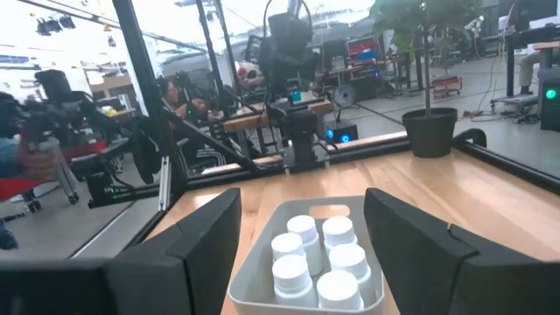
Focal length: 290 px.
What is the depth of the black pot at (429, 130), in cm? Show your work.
Physical size ≈ 9.4 cm
Opposite edges: (429, 118), (429, 157)
Size in the image = 157 − 118 = 39 px
Distance from the camera = focal length × physical size / size in the image = 290 × 9.4 / 39 = 69.9 cm
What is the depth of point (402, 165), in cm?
66.8
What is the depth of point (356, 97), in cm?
480.1
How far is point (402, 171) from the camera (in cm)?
63.6
